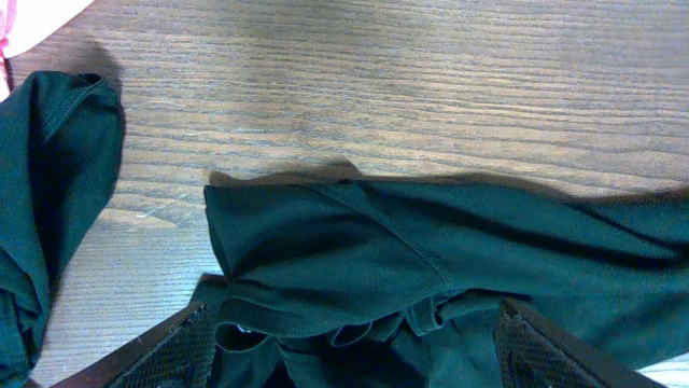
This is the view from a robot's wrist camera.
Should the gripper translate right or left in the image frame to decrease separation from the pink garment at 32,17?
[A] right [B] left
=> [B]
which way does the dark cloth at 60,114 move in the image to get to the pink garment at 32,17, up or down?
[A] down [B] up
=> [B]
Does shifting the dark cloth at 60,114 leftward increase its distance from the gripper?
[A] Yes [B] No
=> [A]
